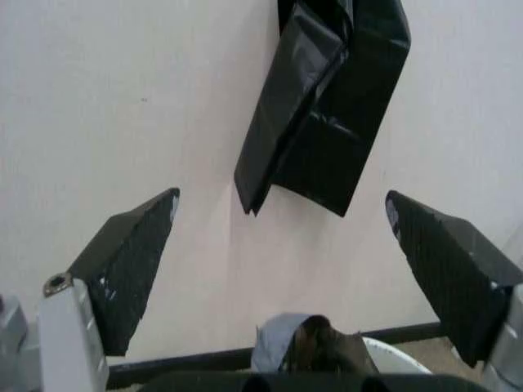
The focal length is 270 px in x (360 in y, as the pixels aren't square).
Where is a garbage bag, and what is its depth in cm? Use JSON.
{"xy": [338, 61], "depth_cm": 35.4}
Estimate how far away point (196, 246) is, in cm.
52.2
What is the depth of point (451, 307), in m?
0.088
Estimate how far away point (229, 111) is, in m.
0.444
